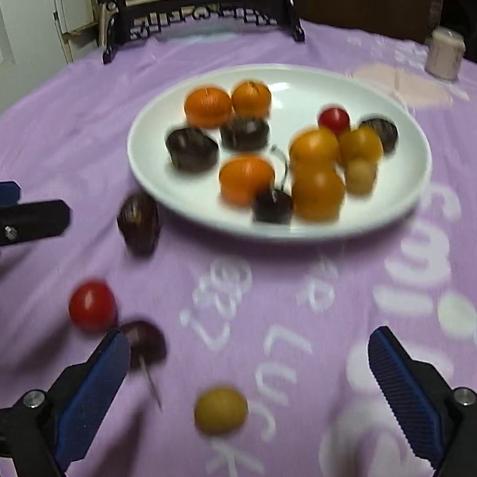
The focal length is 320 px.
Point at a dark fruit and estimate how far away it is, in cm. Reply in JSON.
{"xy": [138, 222], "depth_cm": 19.1}
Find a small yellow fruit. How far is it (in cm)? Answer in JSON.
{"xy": [220, 410], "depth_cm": 13.1}
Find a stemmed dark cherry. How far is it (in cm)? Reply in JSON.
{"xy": [147, 341], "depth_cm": 15.2}
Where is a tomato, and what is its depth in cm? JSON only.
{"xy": [93, 306], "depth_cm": 16.1}
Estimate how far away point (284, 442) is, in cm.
13.5
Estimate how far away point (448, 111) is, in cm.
33.9
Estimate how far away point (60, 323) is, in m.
0.174
